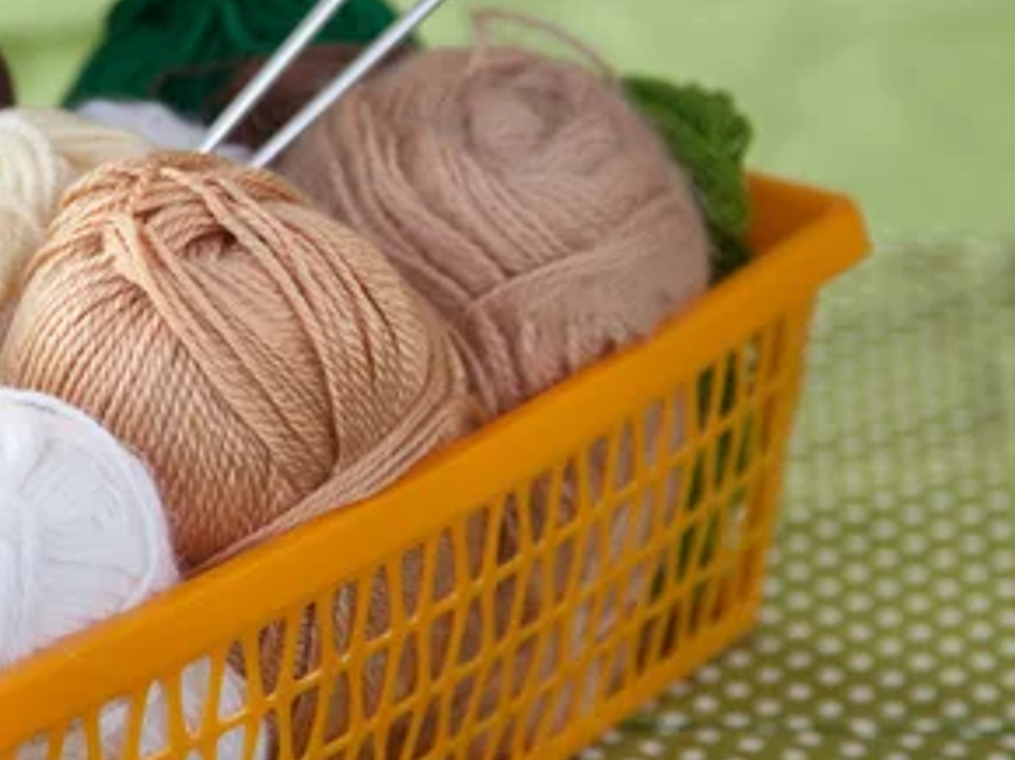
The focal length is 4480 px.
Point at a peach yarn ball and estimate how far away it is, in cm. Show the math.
Position in the image: (236, 348)
Edge pixels: (50, 239), (425, 457)
Size in pixels = sqrt((425 - 50)^2 + (457 - 239)^2) = 434 px
True size ≈ 9.7 cm
Distance = focal length * true size / size in pixels = 4480 * 9.7 / 434 = 100.1 cm
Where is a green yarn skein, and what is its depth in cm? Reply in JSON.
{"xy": [215, 26], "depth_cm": 122.7}
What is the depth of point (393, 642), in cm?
103.3
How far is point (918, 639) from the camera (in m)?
1.192
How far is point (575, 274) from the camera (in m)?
1.085
